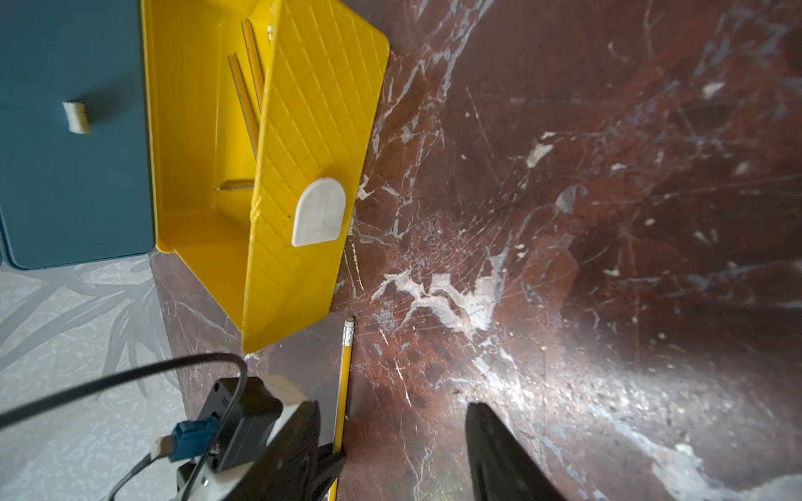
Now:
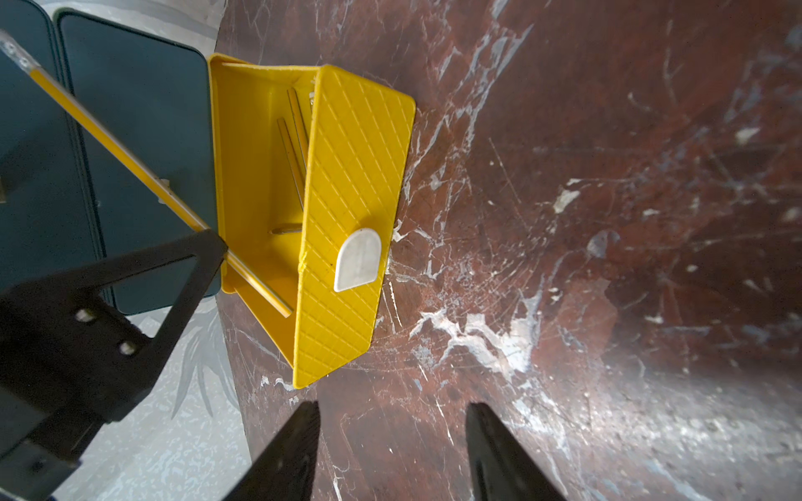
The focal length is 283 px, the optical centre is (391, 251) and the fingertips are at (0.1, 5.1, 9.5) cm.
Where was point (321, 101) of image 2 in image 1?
[283, 12]
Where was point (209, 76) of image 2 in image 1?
out of view
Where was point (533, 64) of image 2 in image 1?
[517, 6]
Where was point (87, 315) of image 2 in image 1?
out of view
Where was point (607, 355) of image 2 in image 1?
[565, 309]
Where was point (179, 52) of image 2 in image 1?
out of view
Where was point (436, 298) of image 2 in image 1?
[401, 259]
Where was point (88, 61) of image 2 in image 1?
out of view
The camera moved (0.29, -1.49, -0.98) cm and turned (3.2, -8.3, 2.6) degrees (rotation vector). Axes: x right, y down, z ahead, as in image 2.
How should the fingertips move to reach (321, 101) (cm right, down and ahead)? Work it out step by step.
Match in image 1: (283, 12)
Lens distortion: small
Without the rotation = (283, 12) rotated by (-3.2, 8.3, -2.6) degrees = (322, 51)
Shift in y = 51 - 101 = -50 px
Pixels from centre = 51 - 251 = -200 px
Depth = (focal length * move down - pixels from centre * move ahead) / shift = (283 * (-1.49) - (-200) * (-0.98)) / (-50) = (-421.67 - 196) / (-50) = -617.67 / (-50) = 12.4 cm
Right of the camera ~ -3.1 cm
Down from the camera ~ -6.2 cm
From the fingertips = (right, down, depth) - fingertips = (-3.1, -6.2, 12.4) - (0.1, 5.1, 9.5) = (-3.2, -11.3, 2.9) cm
Between the fingers? no
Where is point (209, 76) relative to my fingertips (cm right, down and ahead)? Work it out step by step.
Match in image 1: out of view, so can't triangulate
Depth ~ 21.0 cm
Right of the camera ~ -13.5 cm
Down from the camera ~ -12.2 cm
From the fingertips = (right, down, depth) - fingertips = (-13.5, -12.2, 21.0) - (0.1, 5.1, 9.5) = (-13.6, -17.3, 11.5) cm
Between the fingers? no
